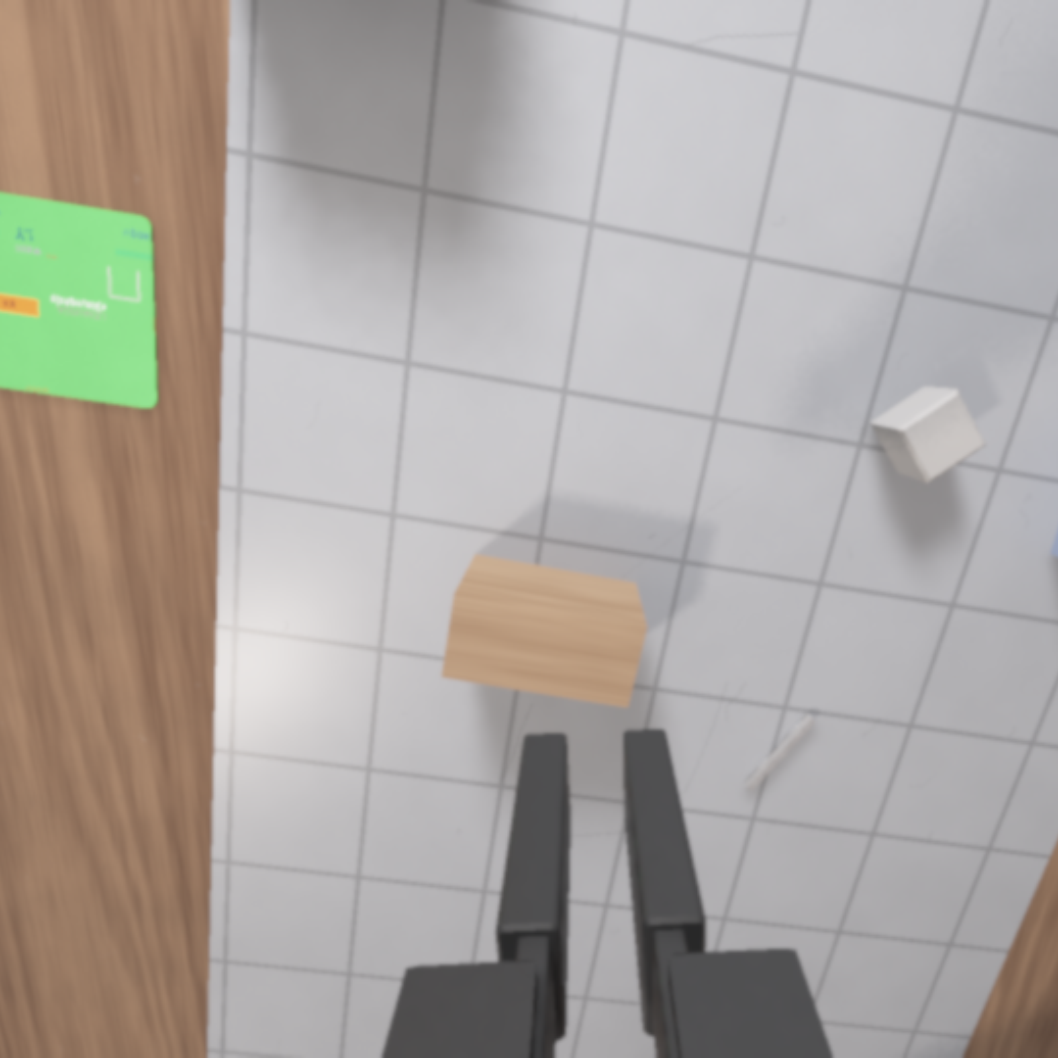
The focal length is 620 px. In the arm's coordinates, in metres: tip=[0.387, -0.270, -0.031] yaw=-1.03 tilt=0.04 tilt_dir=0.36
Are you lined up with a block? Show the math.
Block: at (545, 631)
Spot straight below the gripper: (589, 628)
Gap right in the image ~ -0.013 m
Gap up in the image ~ 0.000 m
Image right, in the arm's axes = (cos(yaw), sin(yaw)) = (cos(-1.03), sin(-1.03)) = (0.515, -0.857)
Image up, in the arm's axes = (-sin(yaw), cos(yaw)) = (0.857, 0.515)
Move = gap right * image right + gap up * image up = -0.013 * (0.515, -0.857) + 0.000 * (0.857, 0.515) = (-0.007, 0.011) m
Goal = tip + move = (0.387, -0.270) + (-0.007, 0.011) = (0.380, -0.259) m
Length of the move = sqrt((-0.007)**2 + 0.011**2) = 0.013 m
Lined up (within 0.02 m)? 0.013 < 0.02, so yes
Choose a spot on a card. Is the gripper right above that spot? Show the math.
Card: at (24, 294)
Spot straight below the gripper: (589, 628)
Gap right in the image ~ -0.160 m
Gap up in the image ~ 0.094 m
Image right, in the arm's axes = (cos(yaw), sin(yaw)) = (cos(-1.03), sin(-1.03)) = (0.515, -0.857)
Image up, in the arm's axes = (-sin(yaw), cos(yaw)) = (0.857, 0.515)
Move = gap right * image right + gap up * image up = -0.160 * (0.515, -0.857) + 0.094 * (0.857, 0.515) = (-0.002, 0.186) m
Goal = tip + move = (0.387, -0.270) + (-0.002, 0.186) = (0.385, -0.084) m
Length of the move = sqrt((-0.002)**2 + 0.186**2) = 0.186 m
Lined up (within 0.02 m)? 0.186 >= 0.02, so no
